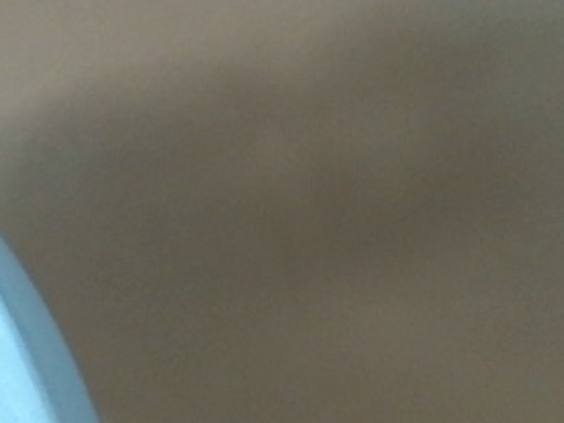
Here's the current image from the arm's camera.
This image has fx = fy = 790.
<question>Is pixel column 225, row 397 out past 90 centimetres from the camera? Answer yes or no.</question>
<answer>no</answer>
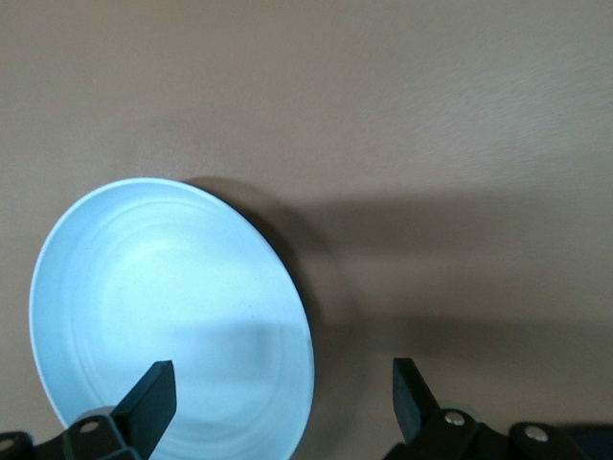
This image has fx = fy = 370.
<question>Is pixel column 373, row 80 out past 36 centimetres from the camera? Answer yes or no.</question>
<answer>no</answer>
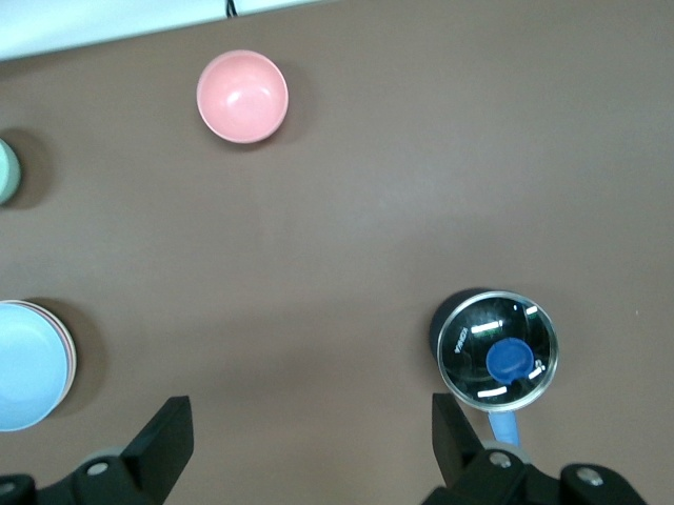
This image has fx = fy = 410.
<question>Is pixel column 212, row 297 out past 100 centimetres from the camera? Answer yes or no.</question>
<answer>no</answer>
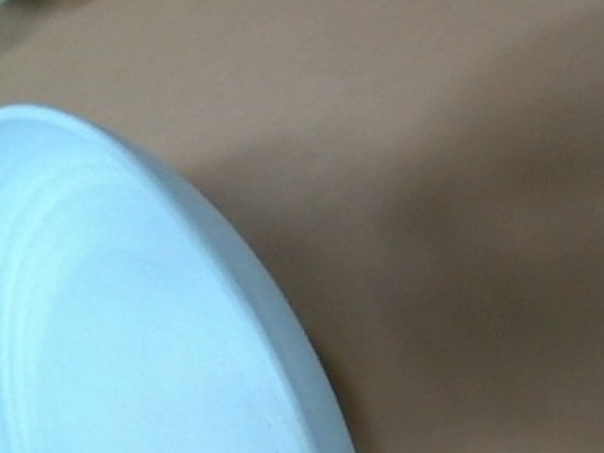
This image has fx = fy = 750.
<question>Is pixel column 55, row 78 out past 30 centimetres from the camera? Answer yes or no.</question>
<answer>yes</answer>
